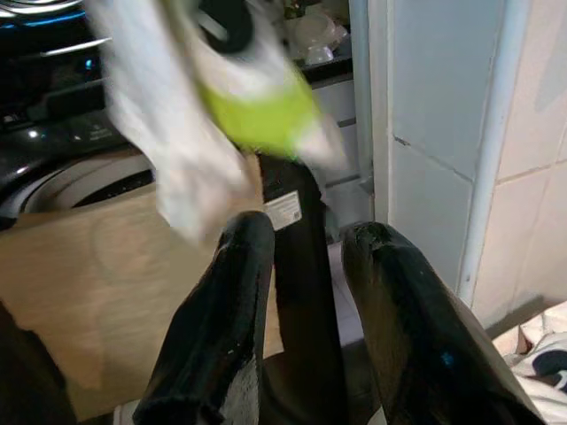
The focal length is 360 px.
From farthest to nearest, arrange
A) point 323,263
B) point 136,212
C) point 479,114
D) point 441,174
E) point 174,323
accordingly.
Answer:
point 323,263
point 136,212
point 441,174
point 479,114
point 174,323

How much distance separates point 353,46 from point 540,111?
190 millimetres

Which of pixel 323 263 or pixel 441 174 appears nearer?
pixel 441 174

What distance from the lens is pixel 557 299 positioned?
388mm

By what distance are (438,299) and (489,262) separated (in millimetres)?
308

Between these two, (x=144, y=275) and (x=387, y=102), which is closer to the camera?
(x=387, y=102)

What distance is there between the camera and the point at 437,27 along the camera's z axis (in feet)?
0.89

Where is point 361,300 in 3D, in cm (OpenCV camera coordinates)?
(1.9, 2.2, 8.6)

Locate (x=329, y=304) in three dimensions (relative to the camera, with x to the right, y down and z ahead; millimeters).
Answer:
(77, 157, 582)

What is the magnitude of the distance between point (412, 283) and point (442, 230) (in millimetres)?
305

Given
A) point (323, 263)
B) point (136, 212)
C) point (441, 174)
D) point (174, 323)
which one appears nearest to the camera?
point (174, 323)

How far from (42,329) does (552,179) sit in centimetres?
57.4

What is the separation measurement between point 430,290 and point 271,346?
0.55 metres

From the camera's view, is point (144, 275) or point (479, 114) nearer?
point (479, 114)

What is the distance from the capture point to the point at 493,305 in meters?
0.37

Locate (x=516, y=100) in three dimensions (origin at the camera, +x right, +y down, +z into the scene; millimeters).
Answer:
(156, -71, 237)

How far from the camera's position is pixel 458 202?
0.31 m

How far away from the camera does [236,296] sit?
6.5cm

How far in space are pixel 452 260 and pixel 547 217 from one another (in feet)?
0.28

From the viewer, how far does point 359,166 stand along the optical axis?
1.484 feet

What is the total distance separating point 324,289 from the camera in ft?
1.84

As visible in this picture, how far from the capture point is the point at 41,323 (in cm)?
45.0

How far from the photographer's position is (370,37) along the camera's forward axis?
0.34 meters
